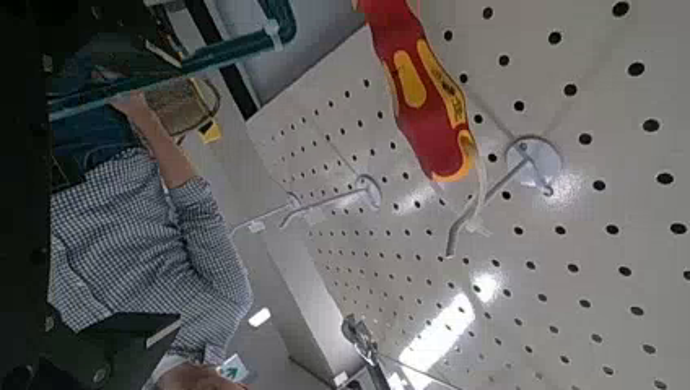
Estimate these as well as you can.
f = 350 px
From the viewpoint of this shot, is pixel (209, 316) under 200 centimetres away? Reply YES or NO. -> YES
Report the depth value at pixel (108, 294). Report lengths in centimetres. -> 73.9 centimetres
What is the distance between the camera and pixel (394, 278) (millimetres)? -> 403 millimetres
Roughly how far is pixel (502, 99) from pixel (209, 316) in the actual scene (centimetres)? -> 84.5 centimetres
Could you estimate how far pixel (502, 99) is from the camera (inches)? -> 8.7 inches
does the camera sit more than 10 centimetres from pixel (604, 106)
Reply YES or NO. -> YES
